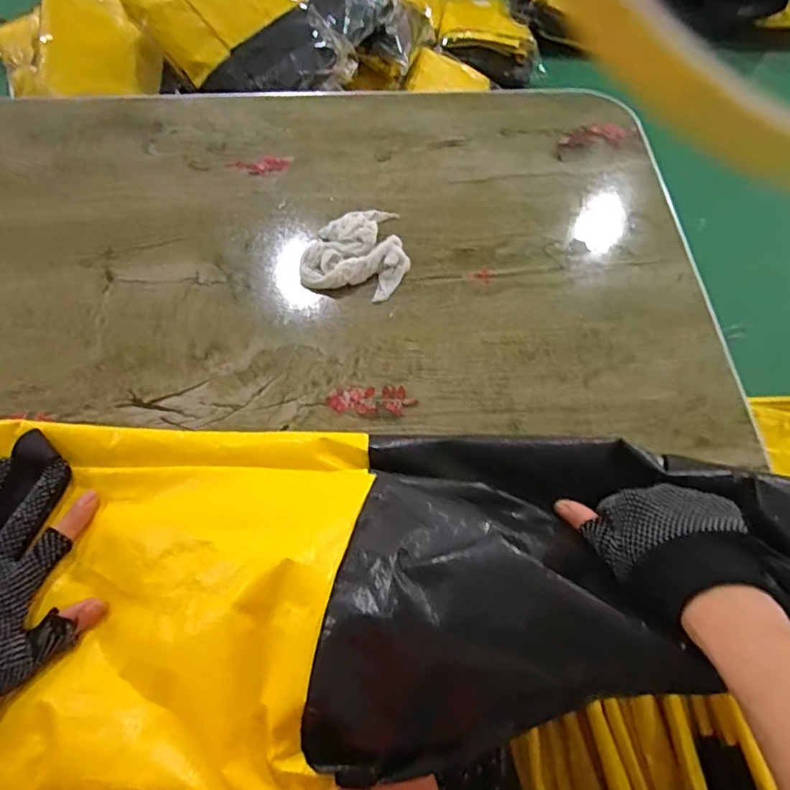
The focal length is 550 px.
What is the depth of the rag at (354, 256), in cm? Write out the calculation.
Edge pixels: (299, 265), (411, 264)
Real span ~ 10.6 cm
Span in the image = sqrt((411 - 299)**2 + (265 - 264)**2) = 112 px
Depth = focal length * real span / span in the image = 550 * 10.6 / 112 = 52.1 cm
